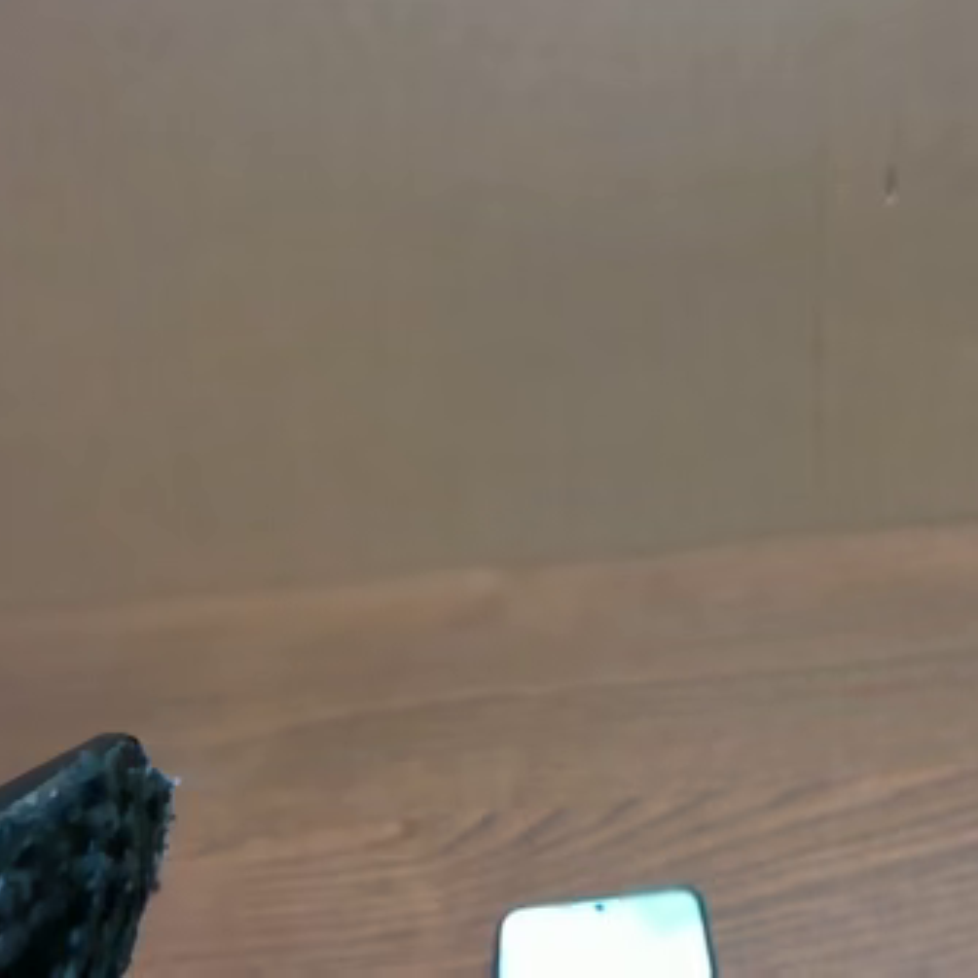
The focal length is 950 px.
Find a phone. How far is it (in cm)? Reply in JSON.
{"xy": [634, 935], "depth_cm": 33.4}
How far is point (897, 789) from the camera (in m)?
0.405
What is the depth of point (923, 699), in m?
0.464
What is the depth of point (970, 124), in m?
0.584
